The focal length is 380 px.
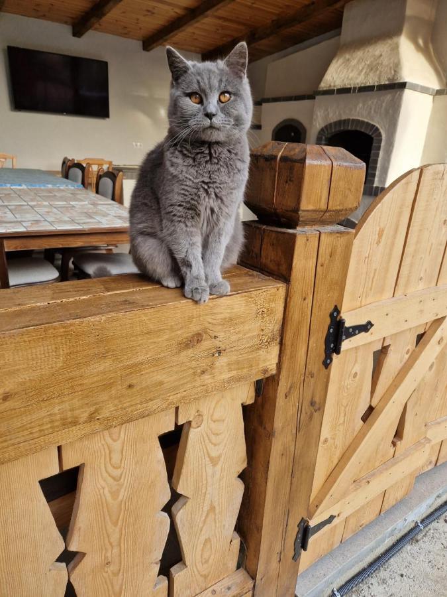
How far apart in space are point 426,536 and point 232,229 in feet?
4.15

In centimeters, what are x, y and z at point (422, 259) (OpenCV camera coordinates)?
(48, -10, 91)

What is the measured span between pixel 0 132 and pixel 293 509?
6072 mm

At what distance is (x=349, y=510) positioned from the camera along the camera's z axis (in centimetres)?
104

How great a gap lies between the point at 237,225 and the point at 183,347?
311 mm

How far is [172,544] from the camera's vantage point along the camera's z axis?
0.93 meters

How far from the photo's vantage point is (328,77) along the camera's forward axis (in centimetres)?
460

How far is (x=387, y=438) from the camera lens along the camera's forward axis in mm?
1087

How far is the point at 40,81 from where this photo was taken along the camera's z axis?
5219mm

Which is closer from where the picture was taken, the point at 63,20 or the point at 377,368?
the point at 377,368

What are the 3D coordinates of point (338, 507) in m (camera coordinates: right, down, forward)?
(0.30, 0.55, 0.99)

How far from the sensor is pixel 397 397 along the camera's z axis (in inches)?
40.3

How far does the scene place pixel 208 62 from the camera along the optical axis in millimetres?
750

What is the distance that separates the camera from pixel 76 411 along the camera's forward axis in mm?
516

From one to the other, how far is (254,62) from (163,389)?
6940mm

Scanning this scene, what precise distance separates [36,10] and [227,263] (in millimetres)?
5956

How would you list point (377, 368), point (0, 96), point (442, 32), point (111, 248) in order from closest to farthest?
1. point (377, 368)
2. point (111, 248)
3. point (442, 32)
4. point (0, 96)

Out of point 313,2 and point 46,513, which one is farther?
point 313,2

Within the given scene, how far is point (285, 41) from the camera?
18.0ft

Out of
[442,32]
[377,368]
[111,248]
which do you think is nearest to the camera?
[377,368]

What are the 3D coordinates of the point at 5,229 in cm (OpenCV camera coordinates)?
(-95, -30, 166)

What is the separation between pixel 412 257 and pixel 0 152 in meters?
5.94
